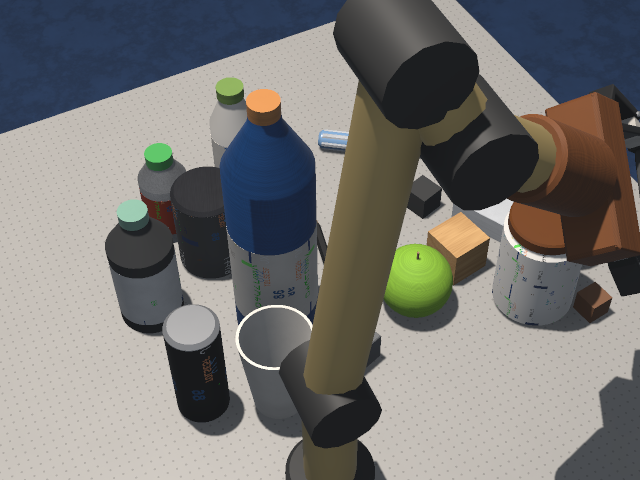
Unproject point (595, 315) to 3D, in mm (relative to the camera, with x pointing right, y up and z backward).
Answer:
(294, -81, -1140)

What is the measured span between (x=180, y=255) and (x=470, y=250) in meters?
0.32

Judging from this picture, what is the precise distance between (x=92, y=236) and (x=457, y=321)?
429 millimetres

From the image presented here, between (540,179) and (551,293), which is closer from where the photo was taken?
(540,179)

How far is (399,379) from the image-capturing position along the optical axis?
1102mm

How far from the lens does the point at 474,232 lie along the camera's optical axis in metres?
1.17

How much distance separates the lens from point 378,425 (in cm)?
106.7

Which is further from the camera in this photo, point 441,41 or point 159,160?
point 159,160

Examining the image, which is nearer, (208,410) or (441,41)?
(441,41)

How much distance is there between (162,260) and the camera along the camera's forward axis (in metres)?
1.07

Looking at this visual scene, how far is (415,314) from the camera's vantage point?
3.678 feet

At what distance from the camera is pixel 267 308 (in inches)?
40.63

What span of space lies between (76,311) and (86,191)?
18.0cm

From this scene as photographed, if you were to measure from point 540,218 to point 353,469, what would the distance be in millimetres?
313

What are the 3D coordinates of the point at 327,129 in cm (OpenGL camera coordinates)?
(0.9, 13.6, -131.4)

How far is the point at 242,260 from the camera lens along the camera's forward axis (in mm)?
1031

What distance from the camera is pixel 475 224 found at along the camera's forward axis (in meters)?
1.23
